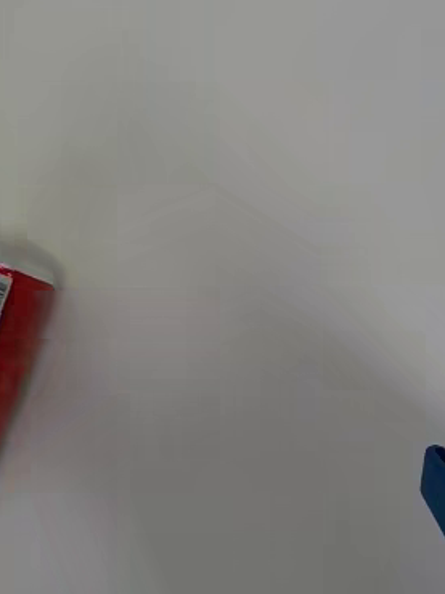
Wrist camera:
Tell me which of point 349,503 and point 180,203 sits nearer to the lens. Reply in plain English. Point 349,503 and point 180,203 differ in depth, and the closer of them is point 349,503.
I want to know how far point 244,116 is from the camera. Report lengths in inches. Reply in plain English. Looking through the camera, point 244,116 is about 10.7 inches away.
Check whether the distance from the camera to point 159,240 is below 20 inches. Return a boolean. true
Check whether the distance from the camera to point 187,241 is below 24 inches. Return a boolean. true
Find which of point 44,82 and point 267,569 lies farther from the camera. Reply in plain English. As for point 44,82 and point 267,569, the farther away is point 44,82.
